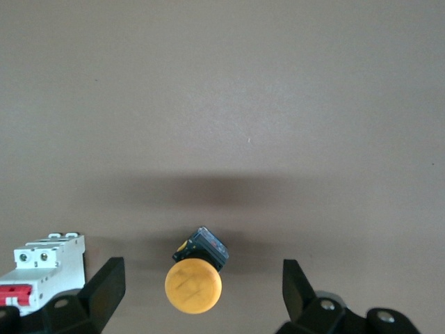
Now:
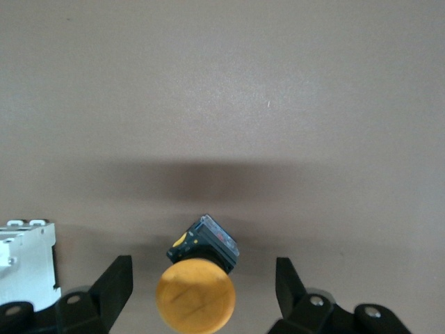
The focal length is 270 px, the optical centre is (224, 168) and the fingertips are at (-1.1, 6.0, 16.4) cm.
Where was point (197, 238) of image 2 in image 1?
[195, 244]
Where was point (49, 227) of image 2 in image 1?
[80, 239]
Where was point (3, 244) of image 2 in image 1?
[51, 251]
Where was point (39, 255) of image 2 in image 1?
[74, 260]
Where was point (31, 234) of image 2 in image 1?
[69, 243]
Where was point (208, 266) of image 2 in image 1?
[202, 263]
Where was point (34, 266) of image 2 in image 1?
[71, 268]
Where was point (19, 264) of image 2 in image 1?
[61, 266]
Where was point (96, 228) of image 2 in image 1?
[117, 238]
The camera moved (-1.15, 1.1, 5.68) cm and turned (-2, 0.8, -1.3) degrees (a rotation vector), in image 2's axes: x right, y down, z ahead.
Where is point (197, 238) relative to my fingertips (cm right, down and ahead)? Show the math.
Same point in image 1: (195, 244)
Lens distortion: small
With the camera's turn undone = (195, 244) rotated by (2, -0.8, 1.3) degrees = (190, 233)
Parallax in x = 190 − 197 = -7 px, too small to triangulate
Estimated depth ≈ 16.7 cm
Right of the camera = (x − centre x) × depth ÷ focal length = (197 − 224) × 16.7 ÷ 270 = -1.7 cm
Down from the camera = (y − centre y) × depth ÷ focal length = (238 − 168) × 16.7 ÷ 270 = 4.3 cm
From the fingertips = (right, down, depth) − fingertips = (-1.7, 4.3, 16.7) − (-1.1, 6.0, 16.4) = (-0.6, -1.7, 0.3) cm
If I closed now, would that point be between the fingertips? maybe
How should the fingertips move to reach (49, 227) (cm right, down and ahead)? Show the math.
Same point in image 1: (80, 239)
Lens distortion: small
With the camera's turn undone = (80, 239) rotated by (2, -0.8, 1.3) degrees = (75, 226)
Parallax in x = 75 − 49 = 26 px
Pixels from centre = 75 − 224 = -149 px
Depth = (focal length × move right − pixels from centre × move ahead) ÷ parallax = (270 × (-1.15) − (-149) × 5.68) ÷ 26 = (-310.5 − (-846.32)) ÷ 26 = 535.82 ÷ 26 = 20.6 cm
Right of the camera ≈ -13.5 cm
Down from the camera ≈ 4.6 cm
From the fingertips = (right, down, depth) − fingertips = (-13.5, 4.6, 20.6) − (-1.1, 6.0, 16.4) = (-12.4, -1.4, 4.2) cm
If I closed now, would that point be between the fingertips? no
